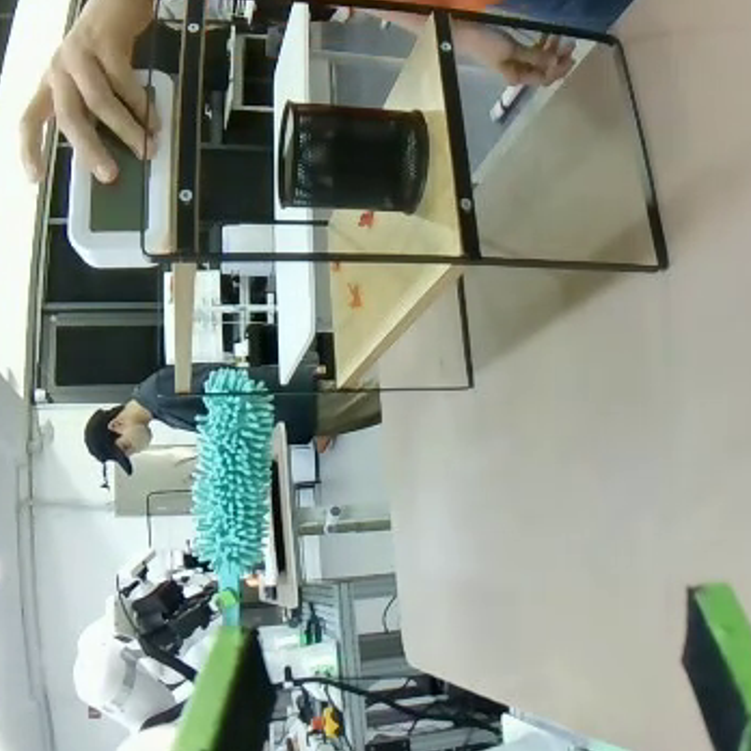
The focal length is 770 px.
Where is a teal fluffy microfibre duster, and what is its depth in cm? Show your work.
Location: (227, 484)
Edge pixels: (195, 476), (271, 481)
Span in pixels = sqrt((271 - 195)^2 + (481 - 476)^2) = 76 px
Physical span ≈ 10.2 cm
Distance from the camera = focal length * physical span / span in pixels = 770 * 10.2 / 76 = 103.3 cm
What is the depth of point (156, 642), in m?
1.081
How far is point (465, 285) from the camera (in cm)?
91.9
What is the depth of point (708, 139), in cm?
49.2
